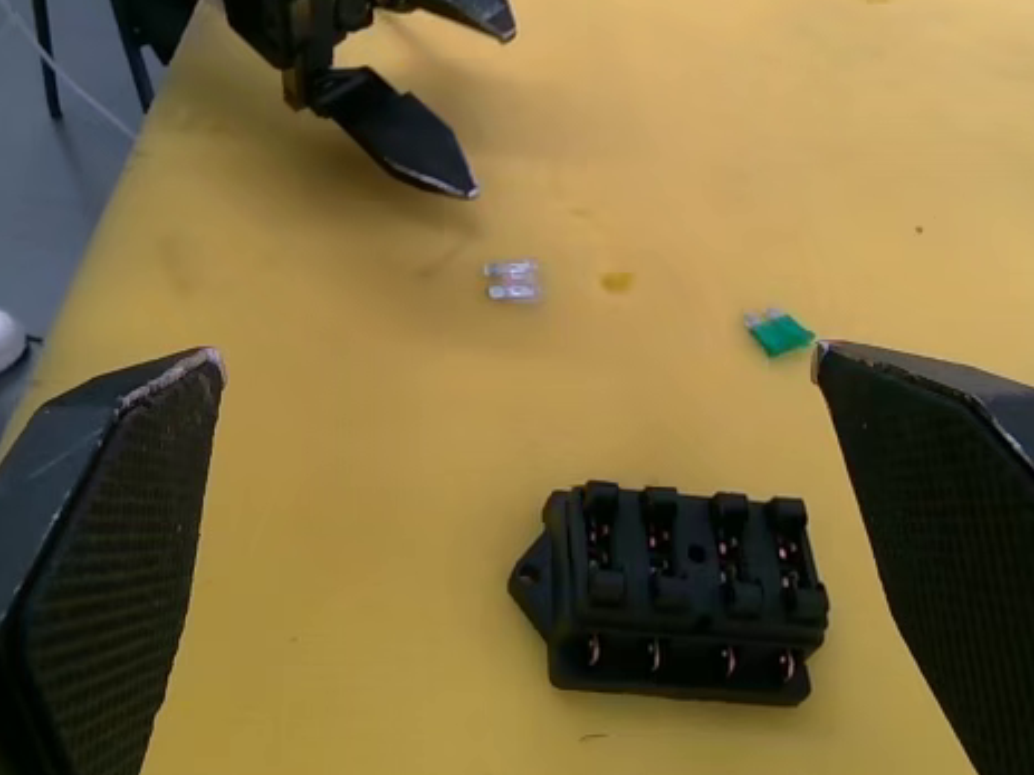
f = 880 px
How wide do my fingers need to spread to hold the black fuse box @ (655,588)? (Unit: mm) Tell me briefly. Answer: In reality, the black fuse box @ (655,588) is 48 millimeters wide.
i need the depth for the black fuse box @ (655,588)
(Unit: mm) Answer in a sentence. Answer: The camera is separated from the black fuse box @ (655,588) by 201 millimeters.
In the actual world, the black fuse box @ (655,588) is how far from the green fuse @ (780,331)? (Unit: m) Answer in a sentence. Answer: In the real scene, the black fuse box @ (655,588) and the green fuse @ (780,331) are separated by 0.128 meters, point to point.
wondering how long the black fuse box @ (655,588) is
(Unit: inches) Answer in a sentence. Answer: The longest visible dimension of the black fuse box @ (655,588) is 3.0 inches.
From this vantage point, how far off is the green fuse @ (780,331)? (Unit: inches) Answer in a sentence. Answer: The distance between the lens and the green fuse @ (780,331) is 11.6 inches.
